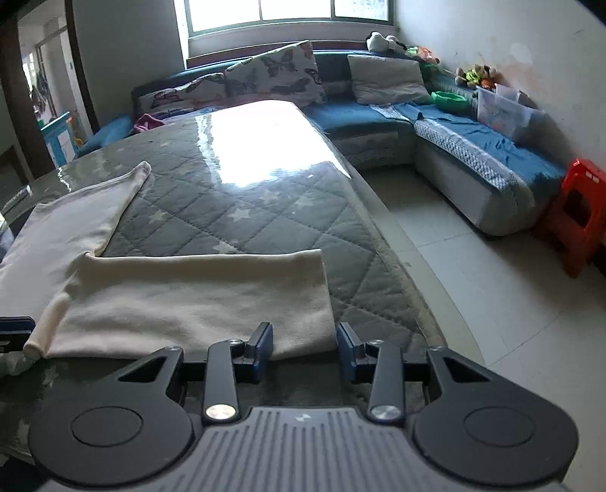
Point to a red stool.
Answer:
(580, 212)

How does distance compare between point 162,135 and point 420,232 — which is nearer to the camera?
point 162,135

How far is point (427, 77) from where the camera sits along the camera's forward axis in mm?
1700

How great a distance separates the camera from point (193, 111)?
1.478m

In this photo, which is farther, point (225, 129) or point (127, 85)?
point (127, 85)

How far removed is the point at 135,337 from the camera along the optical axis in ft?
0.582

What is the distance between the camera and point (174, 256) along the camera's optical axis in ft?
0.782

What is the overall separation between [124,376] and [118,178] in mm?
424

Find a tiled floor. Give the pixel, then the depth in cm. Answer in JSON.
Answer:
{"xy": [474, 284], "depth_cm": 100.6}

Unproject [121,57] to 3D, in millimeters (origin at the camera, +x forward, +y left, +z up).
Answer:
(1255, 1271, 1426)

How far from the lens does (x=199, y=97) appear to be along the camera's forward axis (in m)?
1.487

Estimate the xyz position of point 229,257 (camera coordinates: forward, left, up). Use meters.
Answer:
(0.213, 0.057, 0.004)

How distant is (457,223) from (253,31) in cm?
227.5

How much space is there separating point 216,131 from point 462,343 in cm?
50.7

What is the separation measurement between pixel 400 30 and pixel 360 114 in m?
1.628

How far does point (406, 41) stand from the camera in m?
1.972

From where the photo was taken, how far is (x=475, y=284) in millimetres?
1006

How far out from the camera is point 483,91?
4.020 feet

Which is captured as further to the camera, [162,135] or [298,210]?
[162,135]
